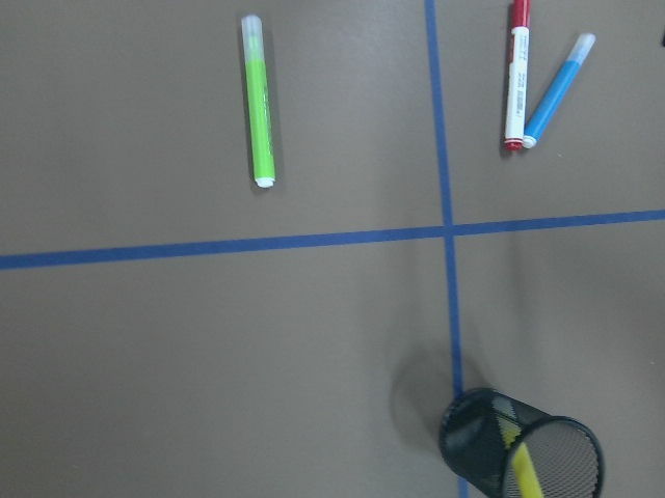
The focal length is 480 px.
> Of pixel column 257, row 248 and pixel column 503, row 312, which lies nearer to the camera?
pixel column 257, row 248
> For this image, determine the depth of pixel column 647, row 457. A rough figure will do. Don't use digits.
four hundred ninety-two millimetres
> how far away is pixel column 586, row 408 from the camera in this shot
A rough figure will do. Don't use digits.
four hundred seventy-two millimetres
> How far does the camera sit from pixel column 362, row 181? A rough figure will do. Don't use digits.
four hundred eleven millimetres
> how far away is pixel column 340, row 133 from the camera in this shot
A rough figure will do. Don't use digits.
four hundred six millimetres
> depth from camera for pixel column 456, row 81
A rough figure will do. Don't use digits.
four hundred thirty-seven millimetres
